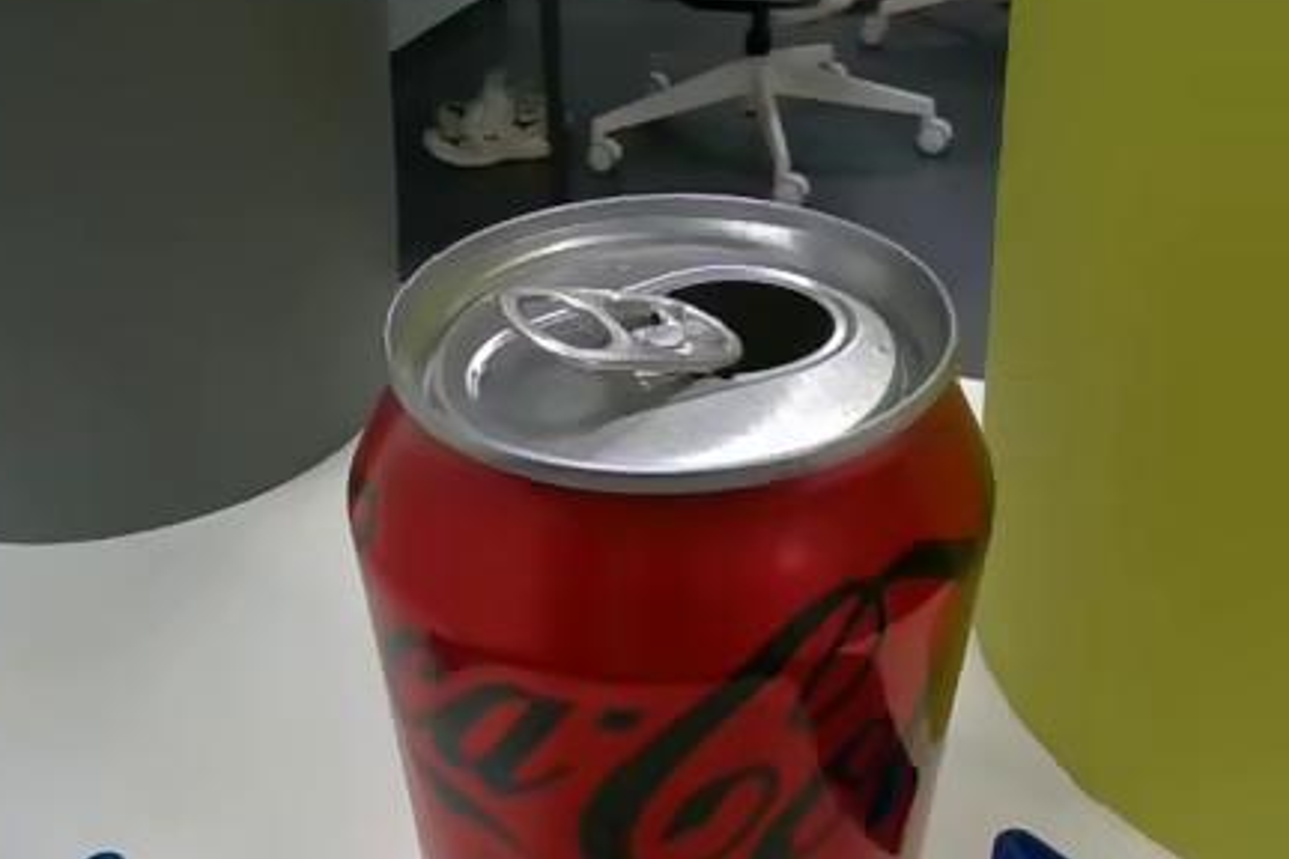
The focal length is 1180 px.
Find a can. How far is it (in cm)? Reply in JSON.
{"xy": [669, 693], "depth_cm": 9.9}
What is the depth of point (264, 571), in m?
0.28
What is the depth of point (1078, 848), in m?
0.21
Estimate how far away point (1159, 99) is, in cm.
14.5
